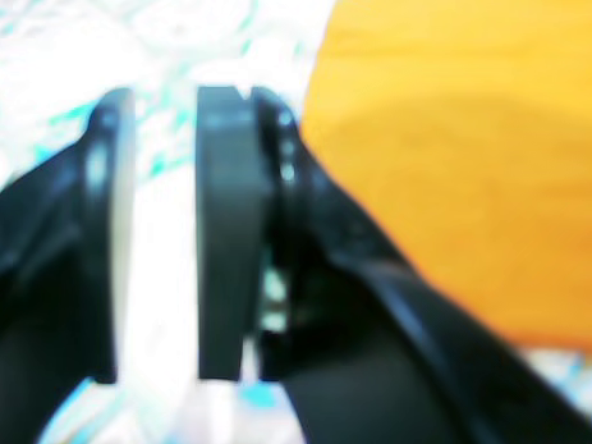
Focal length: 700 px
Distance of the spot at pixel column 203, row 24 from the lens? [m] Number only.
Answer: 0.428
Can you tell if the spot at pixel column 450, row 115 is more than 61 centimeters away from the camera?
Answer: no
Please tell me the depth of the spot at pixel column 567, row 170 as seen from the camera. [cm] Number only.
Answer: 30.7
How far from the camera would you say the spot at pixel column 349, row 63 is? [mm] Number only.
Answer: 382
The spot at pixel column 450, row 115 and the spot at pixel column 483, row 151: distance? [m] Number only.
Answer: 0.030
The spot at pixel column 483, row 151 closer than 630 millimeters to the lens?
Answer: yes
